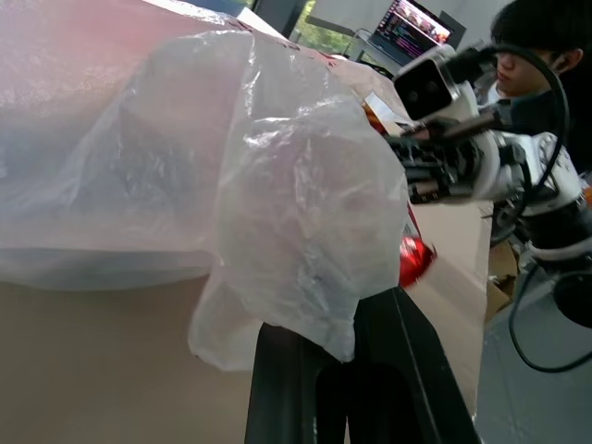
From the viewpoint of this photo, the point at (512, 158) is 275 millimetres away.
The image puts the point at (461, 338) at a depth of 318 millimetres.
A string stretched from the point at (375, 304) to the point at (242, 98) would measure 57 millimetres.
In camera coordinates, the point at (388, 243) has a depth of 69 millimetres.
The point at (512, 158) lies at a distance from the point at (344, 290) of about 269 millimetres.
The range from the camera to the point at (344, 290) is 65 millimetres.
